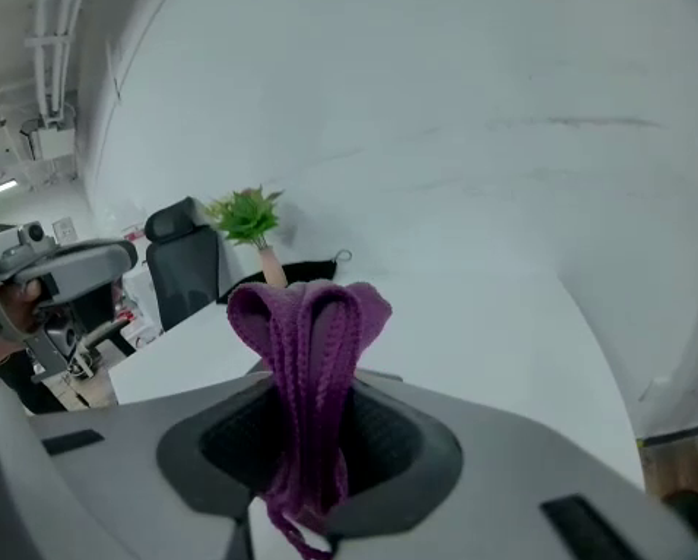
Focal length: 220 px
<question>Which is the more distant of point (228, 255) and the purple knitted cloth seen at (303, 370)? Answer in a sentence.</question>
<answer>The more distant is point (228, 255).</answer>
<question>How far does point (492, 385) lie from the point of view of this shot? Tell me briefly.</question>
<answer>0.25 m, roughly.</answer>
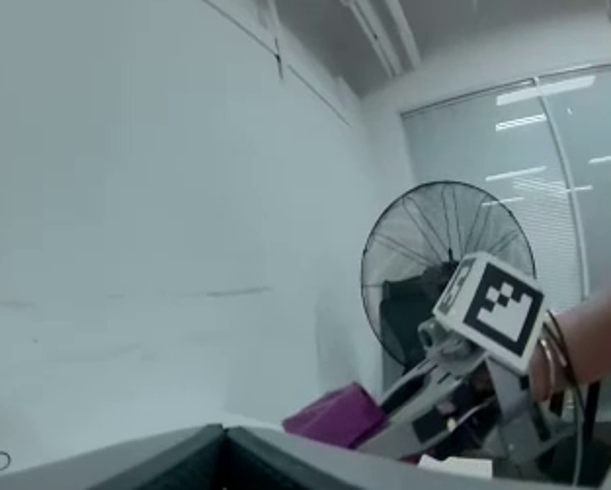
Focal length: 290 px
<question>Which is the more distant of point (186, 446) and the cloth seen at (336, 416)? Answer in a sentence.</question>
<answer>The more distant is the cloth seen at (336, 416).</answer>
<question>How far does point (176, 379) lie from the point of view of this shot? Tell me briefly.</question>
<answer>0.56 m, roughly.</answer>
